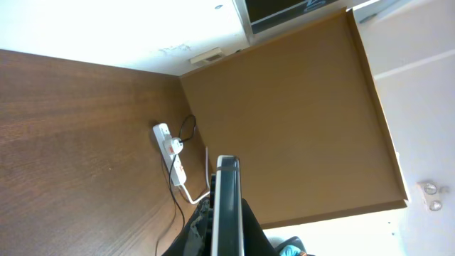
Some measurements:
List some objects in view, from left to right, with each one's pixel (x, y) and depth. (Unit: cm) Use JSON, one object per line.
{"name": "white power strip", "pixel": [161, 131], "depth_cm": 72.8}
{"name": "brown cardboard box", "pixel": [300, 110], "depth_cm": 102.7}

